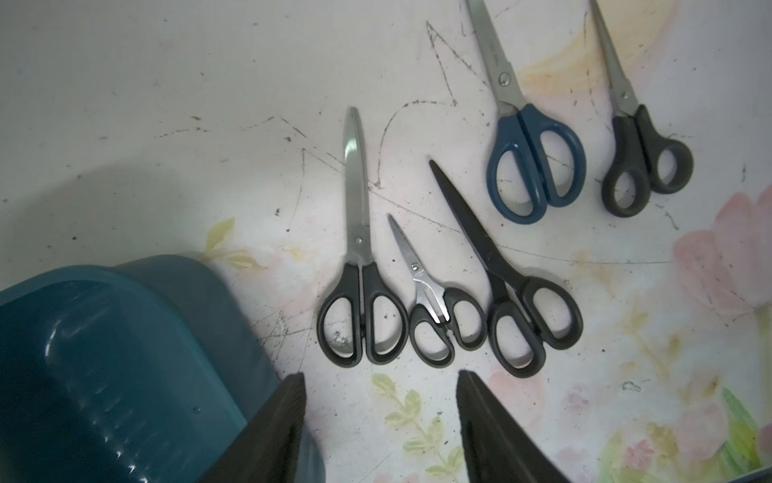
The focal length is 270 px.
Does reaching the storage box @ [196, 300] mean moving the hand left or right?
I'm going with left.
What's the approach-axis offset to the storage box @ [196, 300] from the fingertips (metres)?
That'd be 0.056 metres.
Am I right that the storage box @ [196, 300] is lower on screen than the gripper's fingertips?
No.
